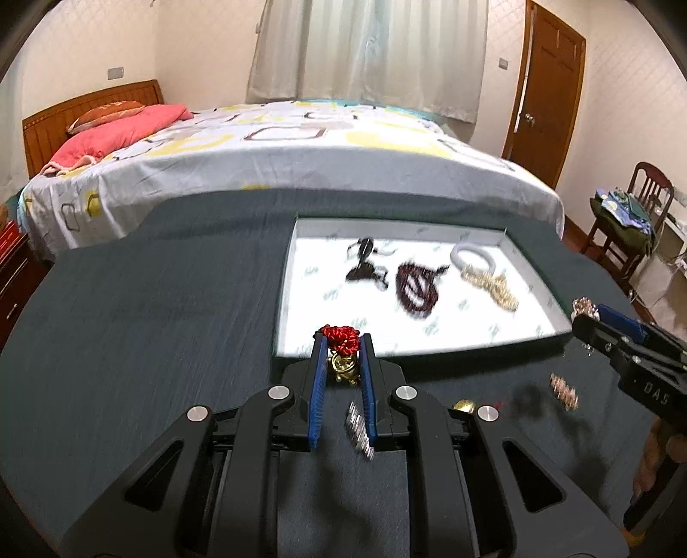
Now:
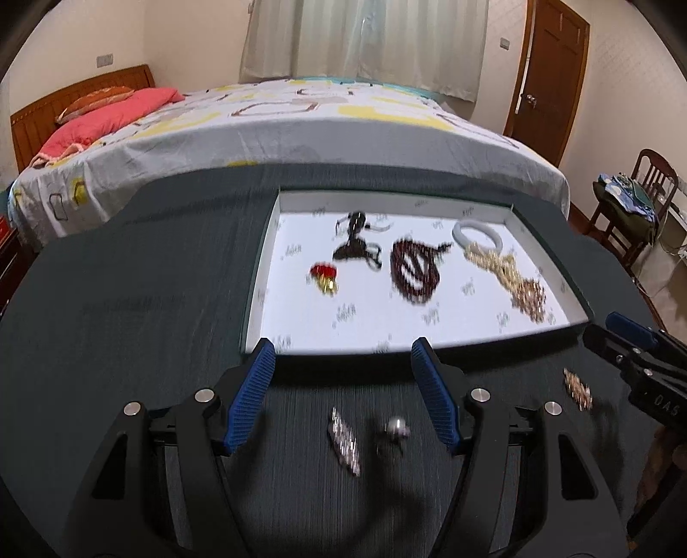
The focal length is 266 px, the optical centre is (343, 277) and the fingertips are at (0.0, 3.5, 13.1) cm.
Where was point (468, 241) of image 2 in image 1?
[464, 263]
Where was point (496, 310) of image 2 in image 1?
[488, 323]
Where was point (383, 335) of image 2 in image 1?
[390, 344]
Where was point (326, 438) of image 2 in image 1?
[344, 428]
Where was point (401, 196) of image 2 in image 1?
[405, 223]
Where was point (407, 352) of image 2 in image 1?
[408, 356]
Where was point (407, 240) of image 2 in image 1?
[410, 263]
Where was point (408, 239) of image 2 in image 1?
[411, 262]
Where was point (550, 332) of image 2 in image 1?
[537, 340]
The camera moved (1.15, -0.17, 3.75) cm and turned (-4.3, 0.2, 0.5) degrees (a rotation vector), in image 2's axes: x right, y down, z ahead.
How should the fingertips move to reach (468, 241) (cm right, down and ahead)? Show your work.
In image 1: (464, 263)
Lens distortion: small
Corrected for the turn = (464, 263) rotated by (4.3, -0.2, -0.5) degrees = (464, 242)
Shift in x = 464 − 468 = -4 px, too small to triangulate
Depth by eye ≈ 27.7 cm
Right of the camera ≈ 14.2 cm
Down from the camera ≈ -4.1 cm
From the fingertips = (right, down, depth) − fingertips = (14.2, -4.1, 27.7) − (0.0, 3.5, 13.1) = (14.2, -7.6, 14.6) cm
If I closed now, would that point be between the fingertips? no
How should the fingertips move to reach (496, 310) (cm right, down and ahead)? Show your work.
In image 1: (488, 323)
Lens distortion: large, but it has little effect on this depth
Corrected for the turn = (488, 323) rotated by (4.3, -0.2, -0.5) degrees = (486, 301)
Shift in x = 486 − 496 = -10 px
Pixels from centre = 486 − 343 = 143 px
Depth = (focal length × move right − pixels from centre × move ahead) / shift = (266 × 1.15 − 143 × 3.75) / (-10) = (305.9 − 536.25) / (-10) = -230.35 / (-10) = 23.0 cm
Right of the camera ≈ 15.1 cm
Down from the camera ≈ 3.3 cm
From the fingertips = (right, down, depth) − fingertips = (15.1, 3.3, 23.0) − (0.0, 3.5, 13.1) = (15.1, -0.2, 9.9) cm
If I closed now, would that point be between the fingertips? no
